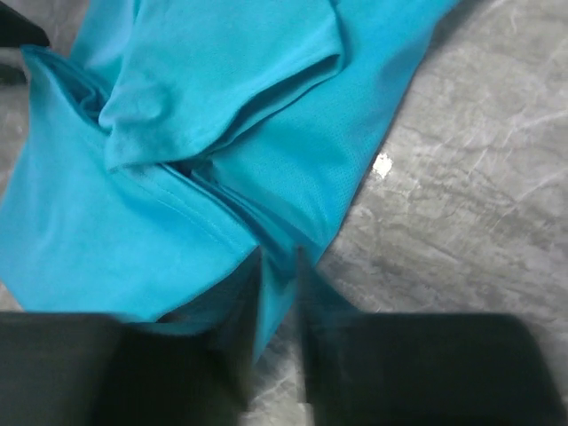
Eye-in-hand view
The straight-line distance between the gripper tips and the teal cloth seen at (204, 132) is 86 mm.
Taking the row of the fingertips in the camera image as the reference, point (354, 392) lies below it.
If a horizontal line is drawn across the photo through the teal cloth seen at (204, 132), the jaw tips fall below it.
